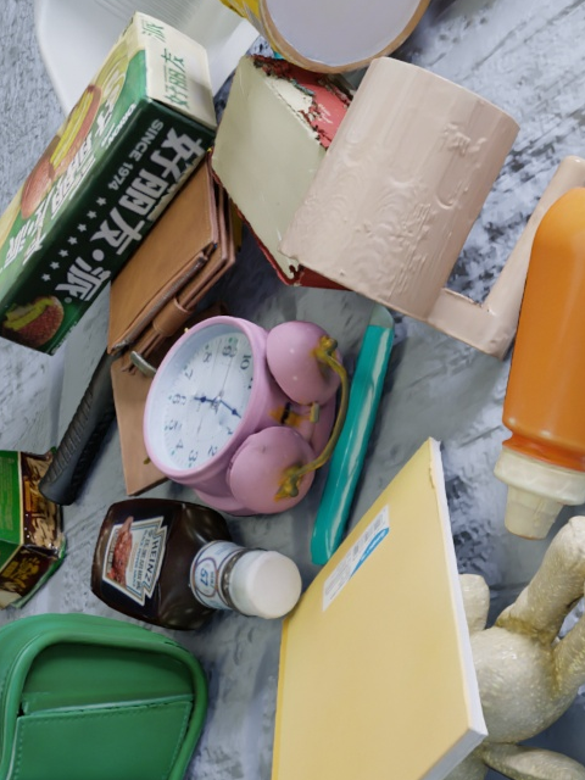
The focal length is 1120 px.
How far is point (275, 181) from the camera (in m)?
0.62
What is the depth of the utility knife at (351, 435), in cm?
62.1
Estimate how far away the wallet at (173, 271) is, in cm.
76.0
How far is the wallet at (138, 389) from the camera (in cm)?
76.5
